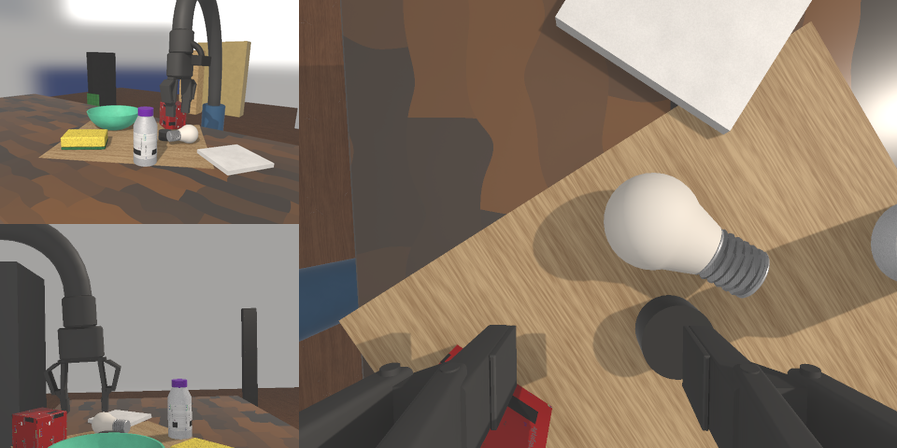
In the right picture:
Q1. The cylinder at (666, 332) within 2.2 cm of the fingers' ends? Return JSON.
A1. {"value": false}

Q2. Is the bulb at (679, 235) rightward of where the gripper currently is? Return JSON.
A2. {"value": true}

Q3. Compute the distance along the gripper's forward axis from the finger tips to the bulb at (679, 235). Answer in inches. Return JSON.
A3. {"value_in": 0.7}

